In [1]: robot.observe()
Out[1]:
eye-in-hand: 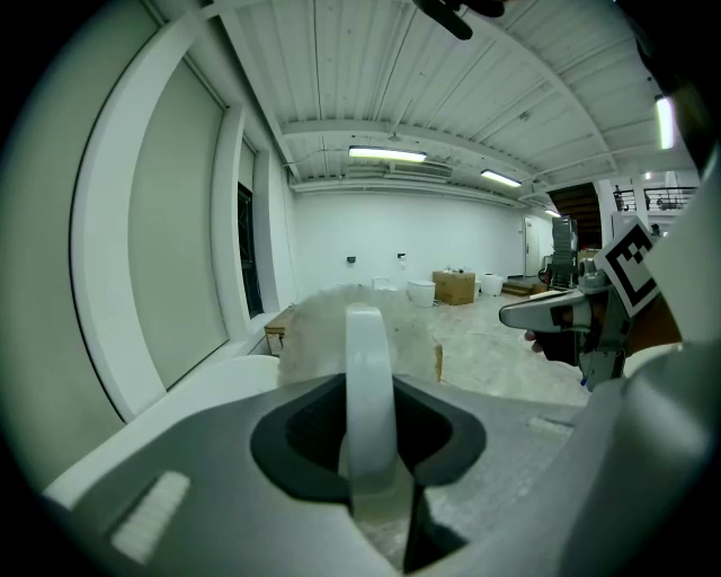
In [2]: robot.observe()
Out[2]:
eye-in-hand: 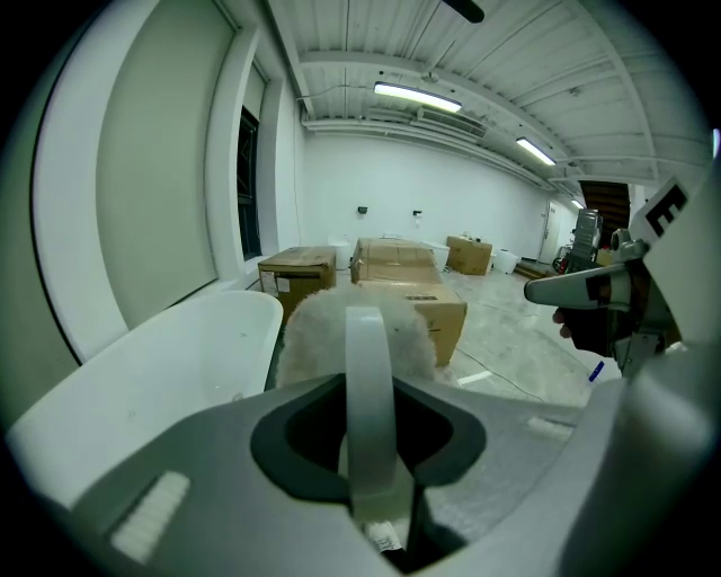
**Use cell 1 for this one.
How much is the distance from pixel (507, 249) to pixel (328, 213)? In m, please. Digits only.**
4.72

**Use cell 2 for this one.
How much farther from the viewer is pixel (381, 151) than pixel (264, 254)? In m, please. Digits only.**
0.80

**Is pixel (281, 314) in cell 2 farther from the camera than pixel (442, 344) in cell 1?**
No.

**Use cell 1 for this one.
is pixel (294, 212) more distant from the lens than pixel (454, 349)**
Yes.

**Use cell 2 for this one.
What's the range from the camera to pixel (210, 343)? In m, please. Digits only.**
0.54

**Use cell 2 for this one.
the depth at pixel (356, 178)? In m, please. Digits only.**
2.70

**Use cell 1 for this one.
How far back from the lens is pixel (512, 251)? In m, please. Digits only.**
3.80

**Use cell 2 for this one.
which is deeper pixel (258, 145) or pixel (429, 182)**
pixel (429, 182)

